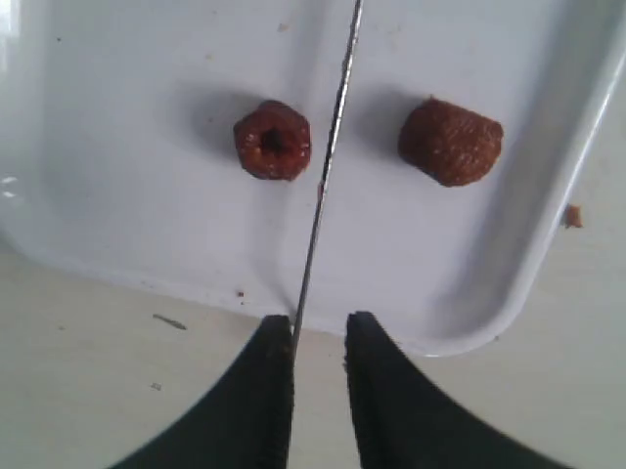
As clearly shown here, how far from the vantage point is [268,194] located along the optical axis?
0.173 m

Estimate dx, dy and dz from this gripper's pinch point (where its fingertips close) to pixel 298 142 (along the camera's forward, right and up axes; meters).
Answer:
(0.031, -0.006, 0.057)

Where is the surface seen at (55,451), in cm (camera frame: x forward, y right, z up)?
(22.2, -11.7, -10.8)

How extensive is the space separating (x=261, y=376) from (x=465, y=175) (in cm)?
9.2

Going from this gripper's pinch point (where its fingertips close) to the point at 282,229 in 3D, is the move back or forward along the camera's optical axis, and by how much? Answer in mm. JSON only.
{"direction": "forward", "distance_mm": 56}

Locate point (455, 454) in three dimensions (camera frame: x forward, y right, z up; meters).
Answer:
(0.062, 0.018, -0.031)

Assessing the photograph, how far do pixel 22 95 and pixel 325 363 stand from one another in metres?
0.148

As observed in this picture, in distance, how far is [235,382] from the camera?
0.085 meters

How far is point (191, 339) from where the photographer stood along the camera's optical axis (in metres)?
0.196

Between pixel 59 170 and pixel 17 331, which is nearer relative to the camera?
pixel 59 170

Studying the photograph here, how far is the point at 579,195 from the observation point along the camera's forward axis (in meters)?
0.167

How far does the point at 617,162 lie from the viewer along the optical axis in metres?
0.162

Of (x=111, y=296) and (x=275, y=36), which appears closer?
(x=275, y=36)

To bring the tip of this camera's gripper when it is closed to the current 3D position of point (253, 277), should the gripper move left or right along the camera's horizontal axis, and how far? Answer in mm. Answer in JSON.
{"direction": "left", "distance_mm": 23}

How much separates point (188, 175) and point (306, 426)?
11.7 centimetres

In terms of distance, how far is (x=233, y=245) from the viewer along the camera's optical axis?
0.180 metres

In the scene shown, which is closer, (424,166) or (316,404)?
(424,166)

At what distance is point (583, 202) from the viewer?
167 mm

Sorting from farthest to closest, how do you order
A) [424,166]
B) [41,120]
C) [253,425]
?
[41,120]
[424,166]
[253,425]

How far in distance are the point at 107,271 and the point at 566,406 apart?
18.7 cm

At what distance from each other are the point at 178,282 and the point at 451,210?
104 millimetres

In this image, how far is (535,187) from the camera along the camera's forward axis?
16.1cm

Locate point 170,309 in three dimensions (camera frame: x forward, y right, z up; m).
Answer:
(0.193, -0.056, -0.038)

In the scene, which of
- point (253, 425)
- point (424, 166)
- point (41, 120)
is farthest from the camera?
point (41, 120)

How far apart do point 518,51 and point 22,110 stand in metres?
0.167

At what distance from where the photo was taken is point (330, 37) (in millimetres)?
155

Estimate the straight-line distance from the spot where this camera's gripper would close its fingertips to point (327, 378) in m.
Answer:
0.084
